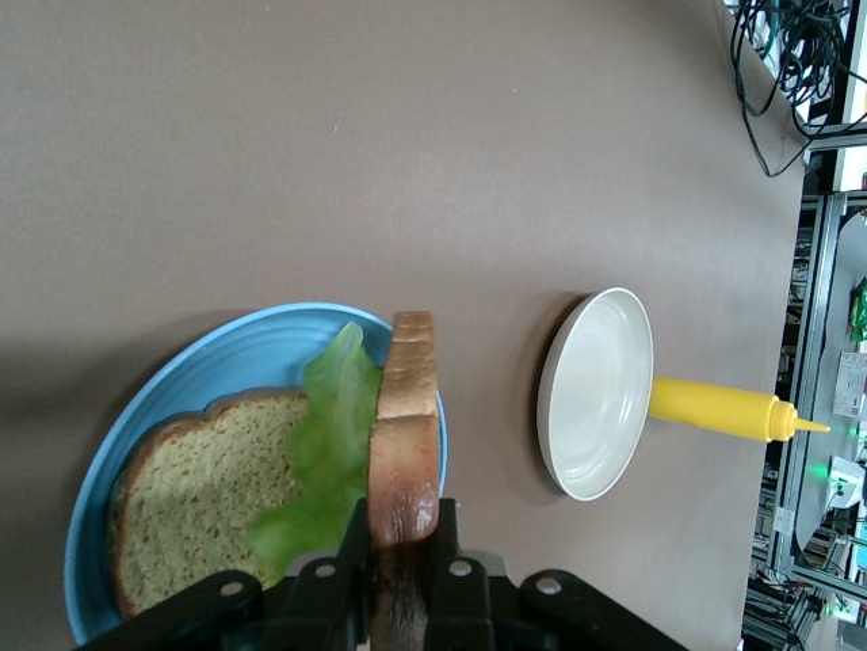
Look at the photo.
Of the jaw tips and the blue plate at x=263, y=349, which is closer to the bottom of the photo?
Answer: the jaw tips
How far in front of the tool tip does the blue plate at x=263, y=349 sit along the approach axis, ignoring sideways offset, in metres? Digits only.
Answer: 0.092
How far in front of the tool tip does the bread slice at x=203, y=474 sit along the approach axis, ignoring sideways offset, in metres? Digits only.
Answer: 0.069
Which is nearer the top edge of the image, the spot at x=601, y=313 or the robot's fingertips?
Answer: the spot at x=601, y=313
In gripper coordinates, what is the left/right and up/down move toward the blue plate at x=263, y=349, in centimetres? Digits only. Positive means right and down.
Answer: [-7.3, -4.6]
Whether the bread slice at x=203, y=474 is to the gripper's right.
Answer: no
